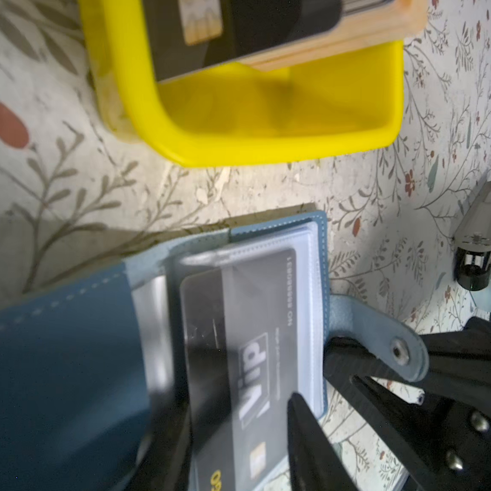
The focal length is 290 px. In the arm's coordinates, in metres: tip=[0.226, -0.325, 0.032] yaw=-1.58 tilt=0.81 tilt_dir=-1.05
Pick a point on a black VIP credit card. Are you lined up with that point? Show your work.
Black VIP credit card: pixel (242, 329)
Spot straight below the gripper: (230, 403)
Offset right in the image ≈ 0.006 m
Offset up in the image ≈ 0.023 m
Image right, in the arm's axes = (cos(yaw), sin(yaw)) = (cos(-1.58), sin(-1.58)) = (-0.009, -1.000)
Image up, in the arm's axes = (-sin(yaw), cos(yaw)) = (1.000, -0.009)
Move = offset right × image right + offset up × image up = 0.006 × (-0.009, -1.000) + 0.023 × (1.000, -0.009) = (0.023, -0.006) m
New position = tip + move = (0.226, -0.325) + (0.023, -0.006) = (0.249, -0.331) m
Distance to move = √(0.023² + (-0.006)²) = 0.024 m
Lined up (within 0.02 m)? 0.024 ≥ 0.02, so no
